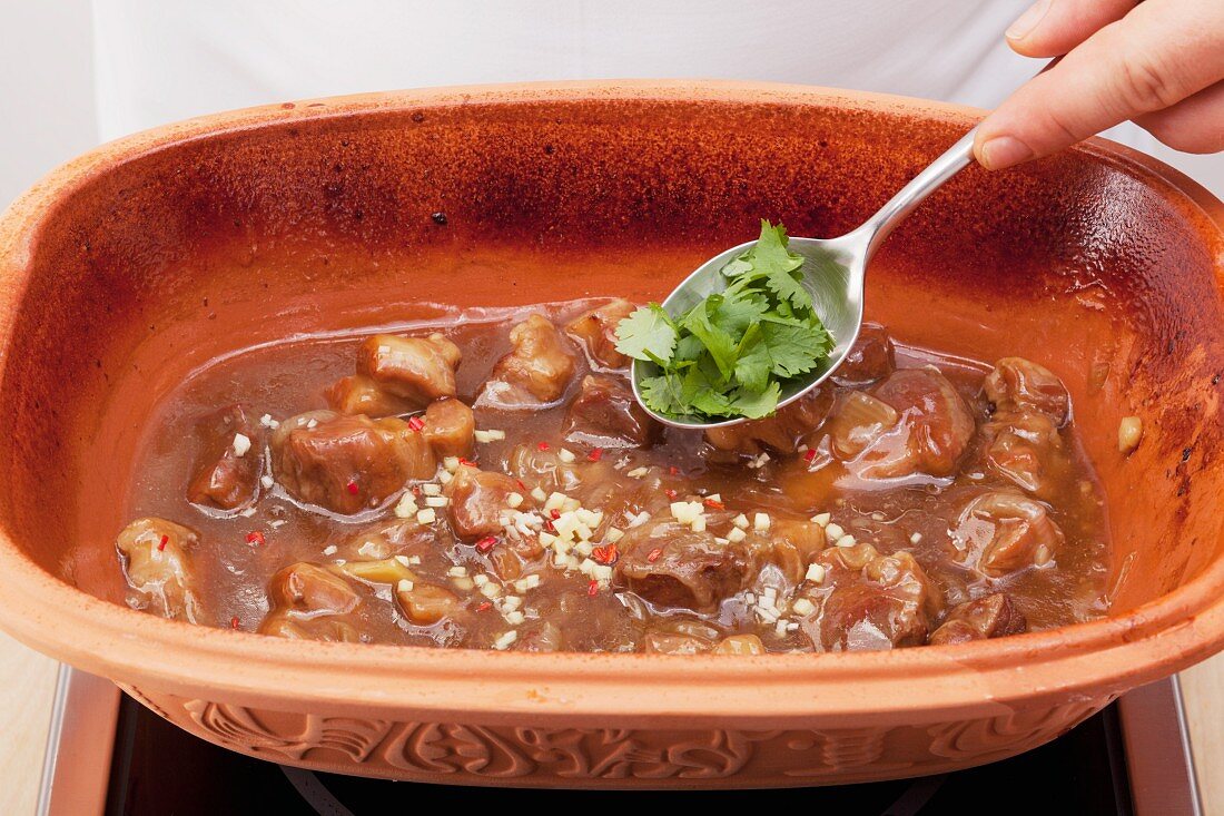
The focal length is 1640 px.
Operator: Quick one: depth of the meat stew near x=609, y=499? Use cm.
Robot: 40.5 cm
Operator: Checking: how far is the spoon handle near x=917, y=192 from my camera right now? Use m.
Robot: 0.406 m
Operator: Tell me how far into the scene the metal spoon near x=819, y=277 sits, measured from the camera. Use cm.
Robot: 42.9 cm
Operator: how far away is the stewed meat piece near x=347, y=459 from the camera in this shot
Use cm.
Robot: 39.4 cm
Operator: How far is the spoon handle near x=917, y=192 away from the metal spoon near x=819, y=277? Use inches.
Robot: 1.4 in
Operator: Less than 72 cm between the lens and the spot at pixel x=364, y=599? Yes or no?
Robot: Yes
